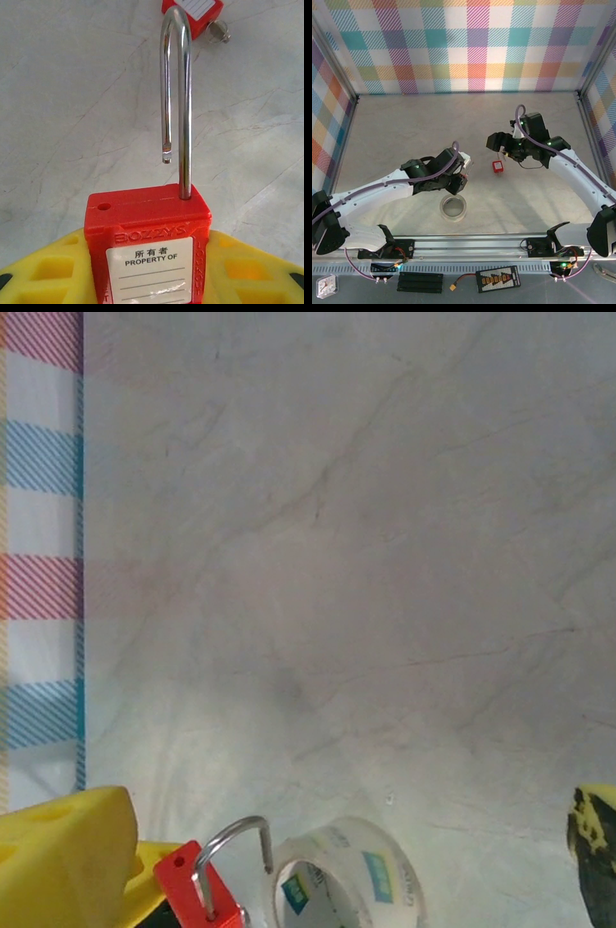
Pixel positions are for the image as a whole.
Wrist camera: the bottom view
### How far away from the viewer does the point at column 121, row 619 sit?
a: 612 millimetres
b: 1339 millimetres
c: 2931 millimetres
a

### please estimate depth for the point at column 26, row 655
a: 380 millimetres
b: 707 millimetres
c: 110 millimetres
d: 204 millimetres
b

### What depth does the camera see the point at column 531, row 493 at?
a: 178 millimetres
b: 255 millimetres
b

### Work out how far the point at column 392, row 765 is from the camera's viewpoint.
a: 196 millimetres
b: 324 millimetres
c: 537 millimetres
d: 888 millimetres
b

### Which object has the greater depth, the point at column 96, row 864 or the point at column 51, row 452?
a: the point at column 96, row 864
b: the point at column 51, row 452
b

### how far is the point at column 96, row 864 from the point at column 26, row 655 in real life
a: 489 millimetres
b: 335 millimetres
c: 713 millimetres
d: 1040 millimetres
c

